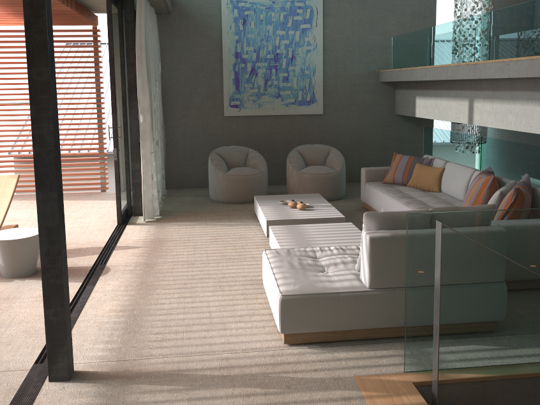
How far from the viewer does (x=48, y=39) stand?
3.06 meters

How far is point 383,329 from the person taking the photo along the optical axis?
3.93 meters

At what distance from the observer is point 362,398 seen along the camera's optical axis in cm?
323

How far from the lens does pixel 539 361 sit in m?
3.61

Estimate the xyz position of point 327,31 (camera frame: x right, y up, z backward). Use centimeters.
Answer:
(99, 293, -950)

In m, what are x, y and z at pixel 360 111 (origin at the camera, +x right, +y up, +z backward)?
(1.59, 1.60, -9.85)

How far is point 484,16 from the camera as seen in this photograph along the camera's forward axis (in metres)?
6.49

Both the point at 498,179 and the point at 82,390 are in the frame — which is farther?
the point at 498,179

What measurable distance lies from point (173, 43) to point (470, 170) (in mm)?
5322

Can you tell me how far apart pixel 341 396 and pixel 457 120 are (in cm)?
526

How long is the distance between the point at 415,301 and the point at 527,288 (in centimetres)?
70

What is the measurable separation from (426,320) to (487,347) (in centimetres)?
44

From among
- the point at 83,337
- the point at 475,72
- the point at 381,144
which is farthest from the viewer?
the point at 381,144

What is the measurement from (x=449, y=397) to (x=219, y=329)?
1598 mm

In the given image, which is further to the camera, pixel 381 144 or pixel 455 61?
pixel 381 144

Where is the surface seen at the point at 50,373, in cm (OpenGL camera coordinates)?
(-131, -101, -343)

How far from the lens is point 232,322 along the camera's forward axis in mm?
4255

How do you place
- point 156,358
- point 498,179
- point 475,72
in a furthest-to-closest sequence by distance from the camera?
1. point 475,72
2. point 498,179
3. point 156,358

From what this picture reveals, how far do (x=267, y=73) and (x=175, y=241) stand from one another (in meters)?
4.17

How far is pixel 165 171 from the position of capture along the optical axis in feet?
31.6

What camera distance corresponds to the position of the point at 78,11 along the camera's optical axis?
7552mm

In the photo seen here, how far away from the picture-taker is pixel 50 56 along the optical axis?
3.09 metres

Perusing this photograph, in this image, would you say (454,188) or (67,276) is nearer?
(67,276)
